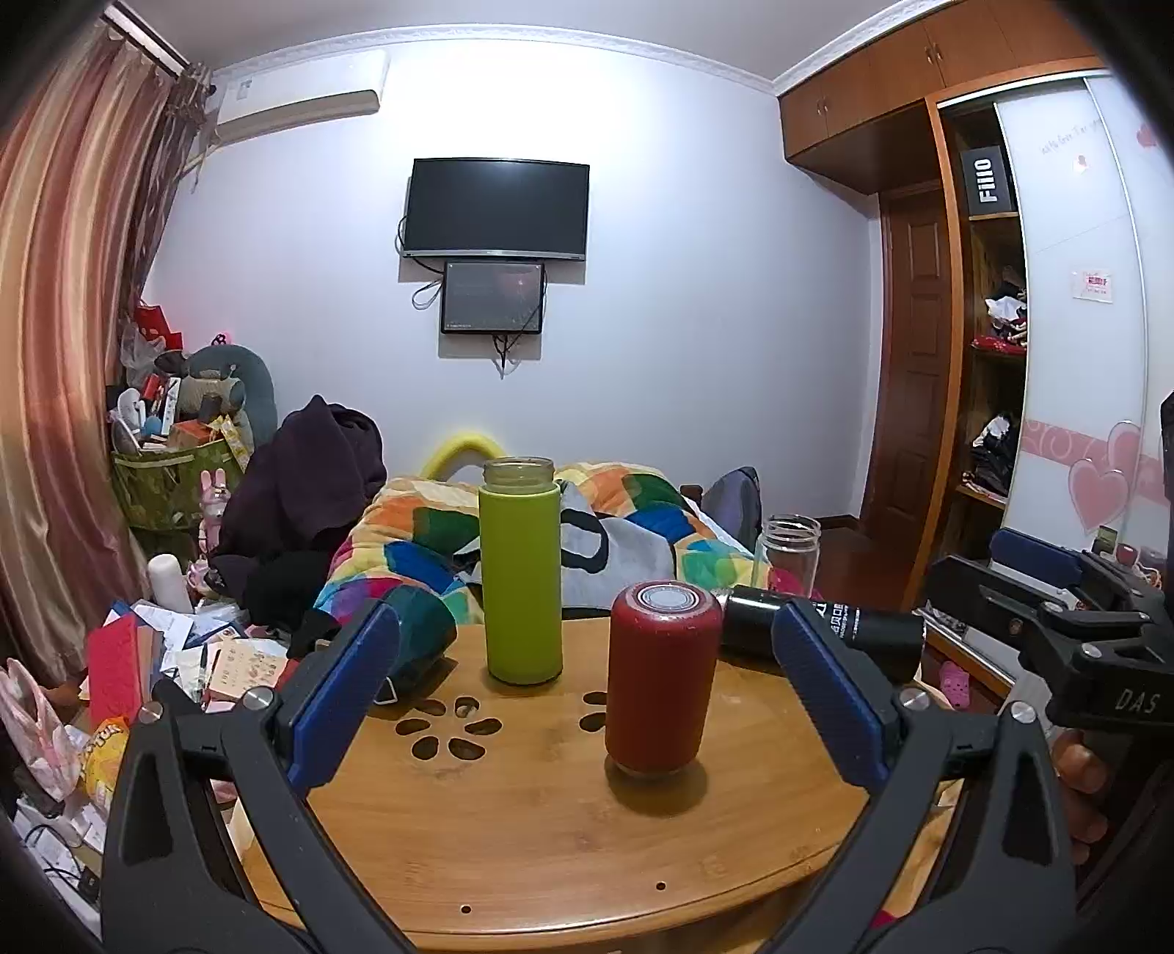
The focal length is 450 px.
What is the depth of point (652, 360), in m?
1.931
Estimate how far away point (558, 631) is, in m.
0.352
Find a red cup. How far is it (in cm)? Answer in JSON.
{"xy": [660, 679], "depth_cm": 21.3}
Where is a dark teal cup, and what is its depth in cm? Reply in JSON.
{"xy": [419, 630], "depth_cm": 32.3}
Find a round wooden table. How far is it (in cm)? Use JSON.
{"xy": [513, 829], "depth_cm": 19.6}
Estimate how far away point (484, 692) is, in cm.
32.9
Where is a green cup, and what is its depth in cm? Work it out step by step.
Pixel: (522, 572)
Opposite edges: (481, 572), (561, 571)
Size in the image = √((561 − 481)² + (572 − 571)²) = 80 px
Physical size ≈ 6.1 cm
Distance from the camera = focal length × physical size / size in the image = 450 × 6.1 / 80 = 34.3 cm
